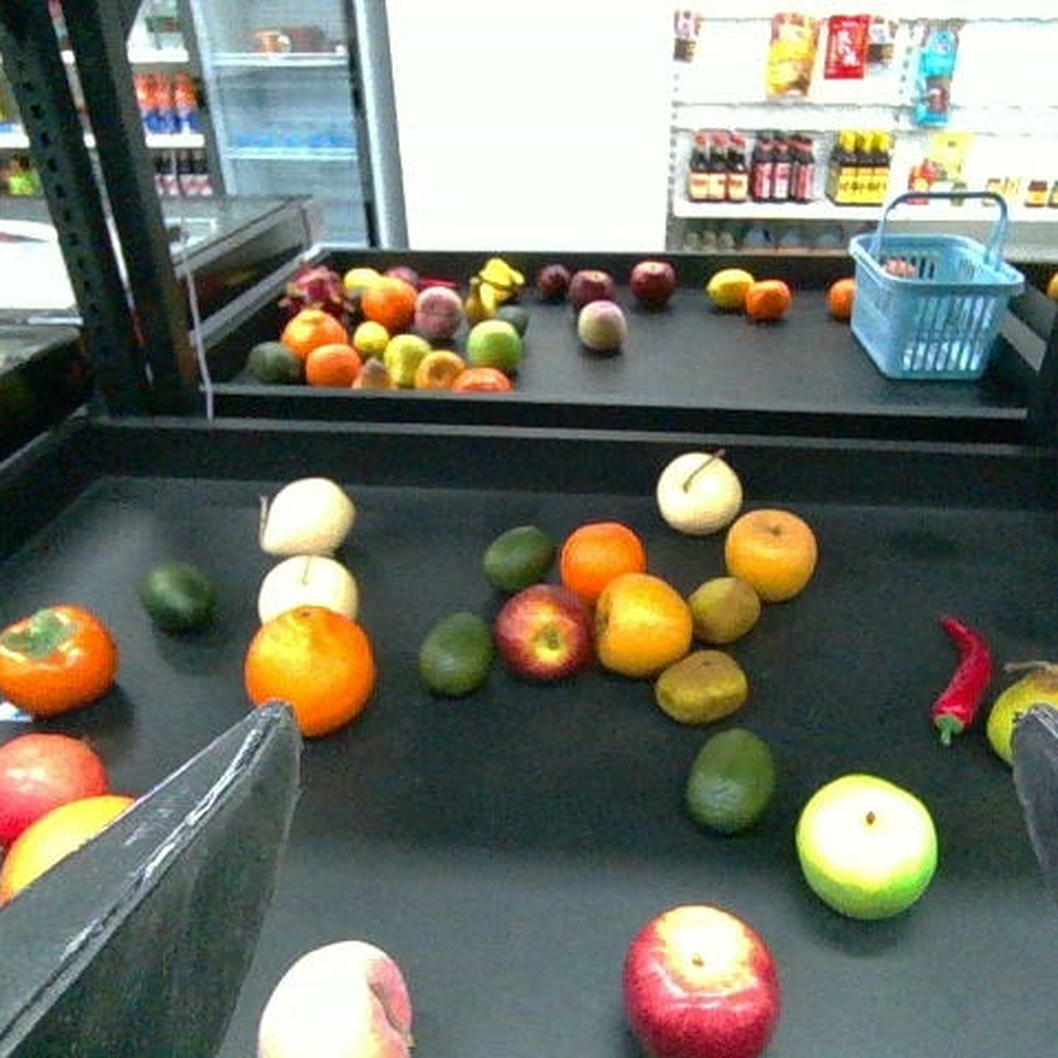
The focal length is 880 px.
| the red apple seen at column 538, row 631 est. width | 8 centimetres |
